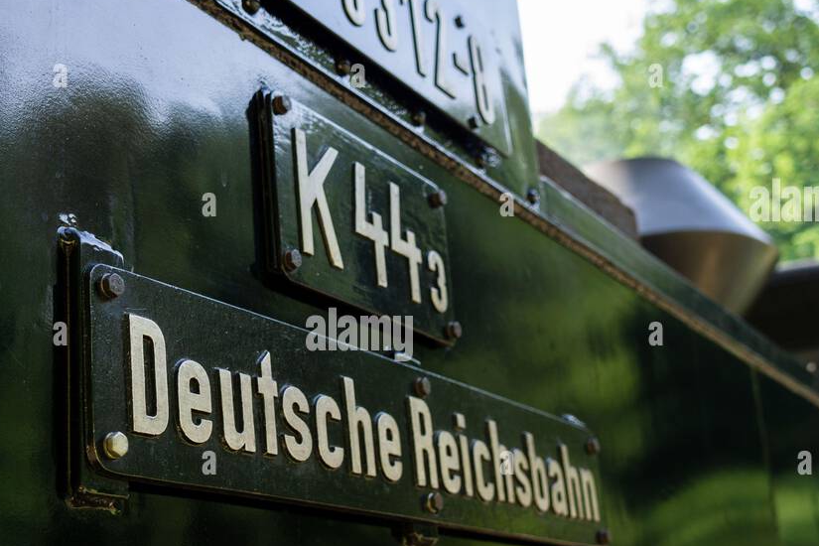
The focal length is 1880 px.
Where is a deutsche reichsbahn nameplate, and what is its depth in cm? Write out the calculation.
Pixel: (316, 423)
Edges: (87, 357), (599, 500)
Span in the image = √((599 − 87)² + (500 − 357)²) = 532 px
True span ≈ 40.4 cm
Distance from the camera = focal length × true span / span in the image = 1880 × 40.4 / 532 = 142.8 cm
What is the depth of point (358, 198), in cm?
157.4
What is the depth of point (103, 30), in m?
1.366
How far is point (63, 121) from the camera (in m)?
1.312
